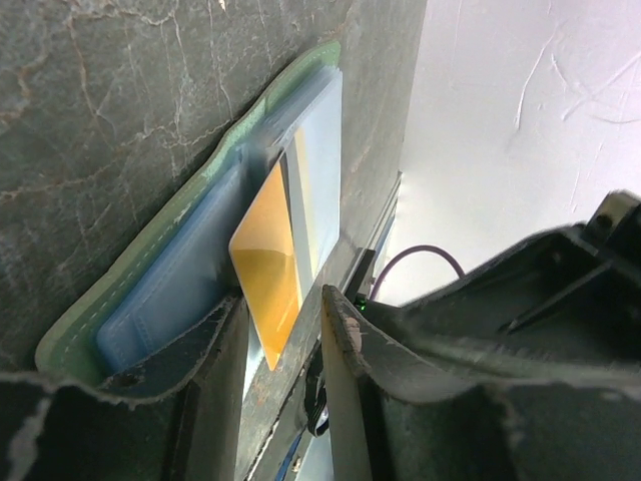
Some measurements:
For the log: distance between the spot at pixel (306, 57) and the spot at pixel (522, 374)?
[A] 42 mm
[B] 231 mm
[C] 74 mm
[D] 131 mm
[D]
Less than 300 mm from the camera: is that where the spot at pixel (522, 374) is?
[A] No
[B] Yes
[B]
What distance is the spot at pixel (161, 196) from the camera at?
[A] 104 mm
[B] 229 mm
[A]
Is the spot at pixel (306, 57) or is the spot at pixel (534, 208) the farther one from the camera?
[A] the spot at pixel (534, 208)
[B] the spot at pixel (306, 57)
[A]
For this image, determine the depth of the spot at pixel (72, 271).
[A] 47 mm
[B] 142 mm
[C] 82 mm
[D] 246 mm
[C]
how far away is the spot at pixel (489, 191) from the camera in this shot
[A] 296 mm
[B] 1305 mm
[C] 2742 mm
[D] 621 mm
[D]
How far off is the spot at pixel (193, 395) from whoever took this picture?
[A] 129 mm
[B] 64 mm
[B]
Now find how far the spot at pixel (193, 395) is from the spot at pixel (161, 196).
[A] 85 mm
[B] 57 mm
[B]
